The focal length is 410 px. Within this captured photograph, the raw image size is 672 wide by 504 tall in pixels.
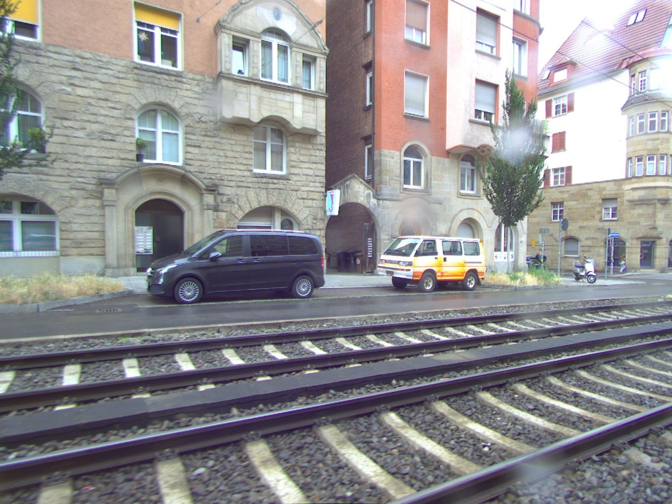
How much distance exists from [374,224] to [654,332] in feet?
40.9

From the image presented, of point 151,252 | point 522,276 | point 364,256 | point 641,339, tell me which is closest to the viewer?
point 641,339

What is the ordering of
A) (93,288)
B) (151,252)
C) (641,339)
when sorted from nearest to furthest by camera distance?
(641,339) → (93,288) → (151,252)

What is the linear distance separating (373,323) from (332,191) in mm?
10136

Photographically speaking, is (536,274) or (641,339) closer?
(641,339)

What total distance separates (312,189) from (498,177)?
801 centimetres

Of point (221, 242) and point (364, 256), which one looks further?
point (364, 256)

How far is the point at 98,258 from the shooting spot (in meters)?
13.5

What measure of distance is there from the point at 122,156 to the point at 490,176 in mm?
14923

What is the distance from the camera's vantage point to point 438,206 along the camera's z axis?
21195mm

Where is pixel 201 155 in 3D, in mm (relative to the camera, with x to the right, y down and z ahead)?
(-4904, -3390, 15099)

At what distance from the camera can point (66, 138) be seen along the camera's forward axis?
13.0m

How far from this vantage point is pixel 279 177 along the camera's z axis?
16.6 metres

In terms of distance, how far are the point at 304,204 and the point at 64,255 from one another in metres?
8.60

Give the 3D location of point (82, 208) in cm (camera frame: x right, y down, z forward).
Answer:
(-808, -135, 1326)

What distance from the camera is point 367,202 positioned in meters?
18.9

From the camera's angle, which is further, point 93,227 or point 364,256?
point 364,256

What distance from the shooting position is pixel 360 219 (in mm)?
20536

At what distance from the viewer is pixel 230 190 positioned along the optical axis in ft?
51.4

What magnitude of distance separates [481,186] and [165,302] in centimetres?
1439

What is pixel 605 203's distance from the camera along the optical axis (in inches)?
1422

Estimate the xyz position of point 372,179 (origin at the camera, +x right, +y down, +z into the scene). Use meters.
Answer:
(1.74, -3.33, 19.73)

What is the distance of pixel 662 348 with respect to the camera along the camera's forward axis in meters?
7.01
